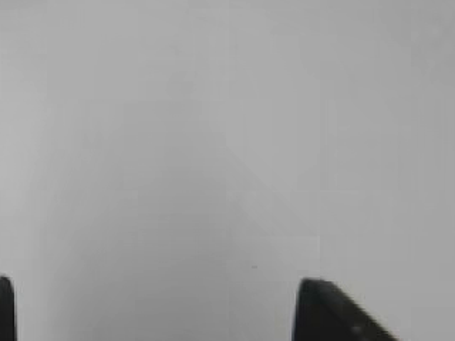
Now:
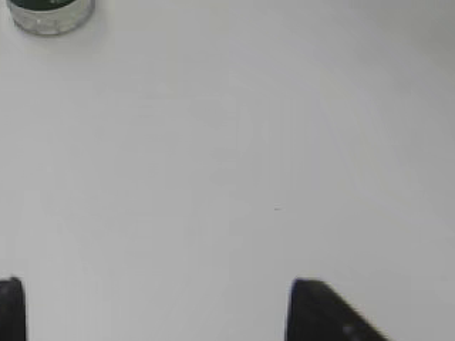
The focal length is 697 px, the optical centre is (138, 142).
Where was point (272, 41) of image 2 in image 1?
out of view
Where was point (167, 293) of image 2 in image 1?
[119, 335]
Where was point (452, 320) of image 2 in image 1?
out of view
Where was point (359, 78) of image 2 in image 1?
[362, 49]
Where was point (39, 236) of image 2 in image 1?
out of view
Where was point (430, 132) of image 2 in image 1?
[433, 132]
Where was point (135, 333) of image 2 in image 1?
out of view
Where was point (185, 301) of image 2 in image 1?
out of view
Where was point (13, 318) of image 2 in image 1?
on the gripper
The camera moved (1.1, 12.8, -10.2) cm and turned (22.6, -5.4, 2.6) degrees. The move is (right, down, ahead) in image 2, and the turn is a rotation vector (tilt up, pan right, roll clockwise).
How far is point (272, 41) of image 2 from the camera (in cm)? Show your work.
In image 1: out of view, so can't triangulate
Depth ≈ 47.0 cm
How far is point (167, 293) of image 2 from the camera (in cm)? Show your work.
In image 1: (119, 335)
Lens distortion: small
With the camera's turn undone = (119, 335) rotated by (-22.6, 5.4, -2.6) degrees = (207, 689)
Shift in y = 689 − 293 = 396 px
Pixels from centre = 689 − 142 = 547 px
Depth = (focal length × move down − pixels from centre × move ahead) / shift = (697 × 12.8 − 547 × (-10.2)) / 396 = (8921.6 − (-5579.4)) / 396 = 14501 / 396 = 36.6 cm
